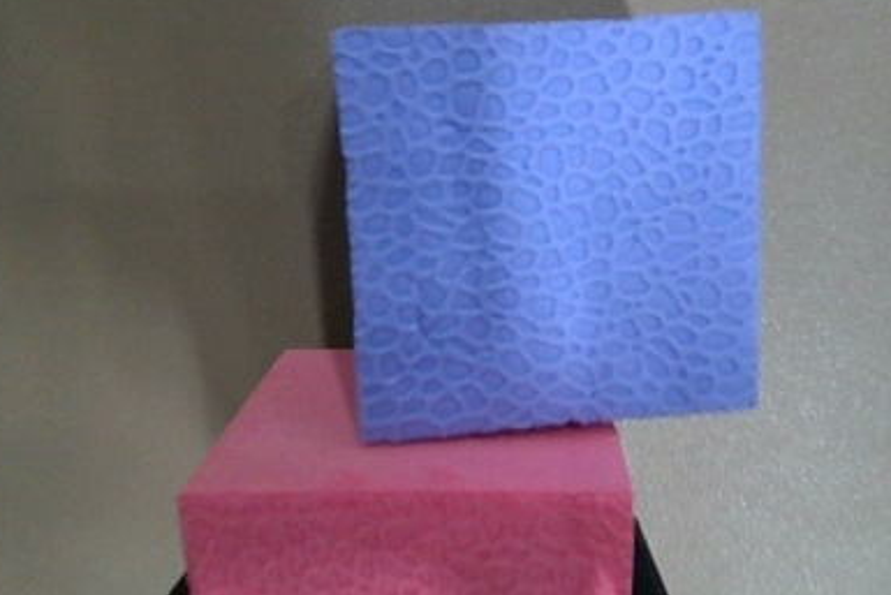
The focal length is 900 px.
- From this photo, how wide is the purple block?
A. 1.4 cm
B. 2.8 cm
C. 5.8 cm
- C
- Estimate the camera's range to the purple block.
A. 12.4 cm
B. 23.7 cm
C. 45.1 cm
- A
